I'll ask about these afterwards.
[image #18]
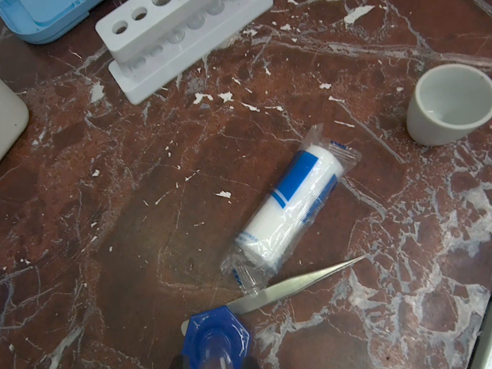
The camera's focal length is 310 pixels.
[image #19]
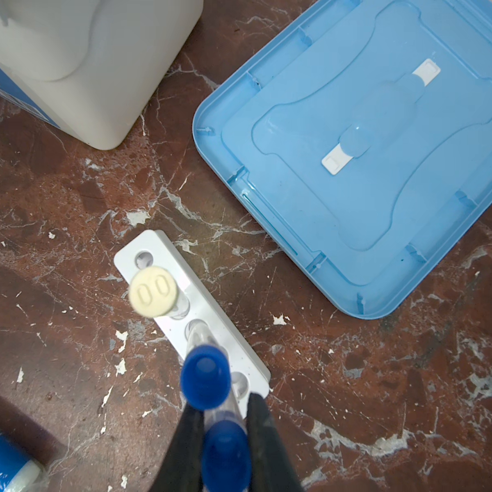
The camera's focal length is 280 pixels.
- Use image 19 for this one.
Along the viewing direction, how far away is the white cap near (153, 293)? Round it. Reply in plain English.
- 3 in or so.
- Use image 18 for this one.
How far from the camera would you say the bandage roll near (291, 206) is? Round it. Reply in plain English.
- Its depth is about 8 in.
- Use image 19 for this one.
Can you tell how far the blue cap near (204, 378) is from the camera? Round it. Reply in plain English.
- 3 in from the camera.
